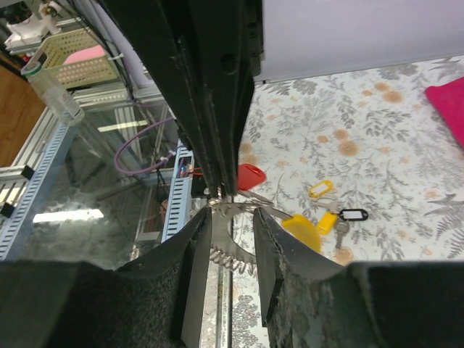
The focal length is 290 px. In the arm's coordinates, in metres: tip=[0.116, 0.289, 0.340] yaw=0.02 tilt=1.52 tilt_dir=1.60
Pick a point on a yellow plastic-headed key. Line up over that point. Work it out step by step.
Yellow plastic-headed key: pixel (297, 225)
Going straight down, the gripper lands at: (278, 324)
Error right in the picture ≈ 0.034 m
Error up in the picture ≈ 0.014 m
Picture right, in the arm's axes = (cos(yaw), sin(yaw)) = (cos(0.02), sin(0.02)) = (1.000, 0.020)
Picture up, in the arm's axes = (-sin(yaw), cos(yaw)) = (-0.020, 1.000)
Move = error right × picture right + error up × picture up = 0.034 × (1.000, 0.020) + 0.014 × (-0.020, 1.000) = (0.034, 0.015) m
Goal = tip + move = (0.116, 0.289) + (0.034, 0.015) = (0.150, 0.304) m
Distance to move = √(0.034² + 0.015²) = 0.037 m
Lined up before the move (within 0.02 m)? 0.037 ≥ 0.02, so no
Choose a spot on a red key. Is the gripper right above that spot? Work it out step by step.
Red key: pixel (245, 177)
Going straight down, the gripper lands at: (278, 324)
Error right in the picture ≈ 0.005 m (as if seen from straight overhead; perspective puts the point's pixel left of the landing spot)
Error up in the picture ≈ 0.036 m
Picture right, in the arm's axes = (cos(yaw), sin(yaw)) = (cos(0.02), sin(0.02)) = (1.000, 0.020)
Picture up, in the arm's axes = (-sin(yaw), cos(yaw)) = (-0.020, 1.000)
Move = error right × picture right + error up × picture up = 0.005 × (1.000, 0.020) + 0.036 × (-0.020, 1.000) = (0.004, 0.036) m
Goal = tip + move = (0.116, 0.289) + (0.004, 0.036) = (0.120, 0.325) m
Distance to move = √(0.004² + 0.036²) = 0.036 m
Lined up (within 0.02 m)? 0.036 ≥ 0.02, so no
